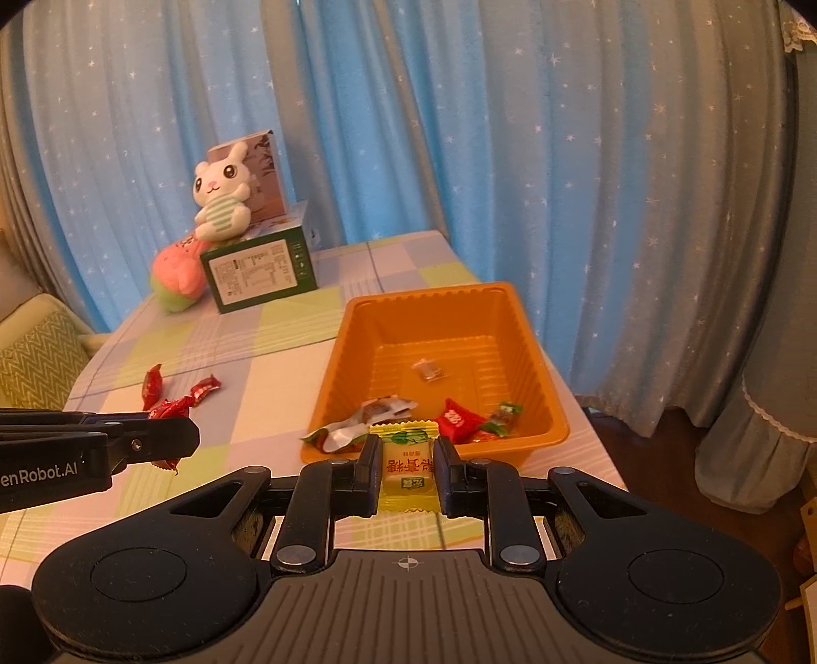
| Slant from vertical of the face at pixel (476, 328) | 18° |
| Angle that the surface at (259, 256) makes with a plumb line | 5° |
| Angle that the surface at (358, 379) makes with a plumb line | 17° |
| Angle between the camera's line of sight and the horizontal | 33° |
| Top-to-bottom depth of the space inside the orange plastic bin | 68 millimetres |
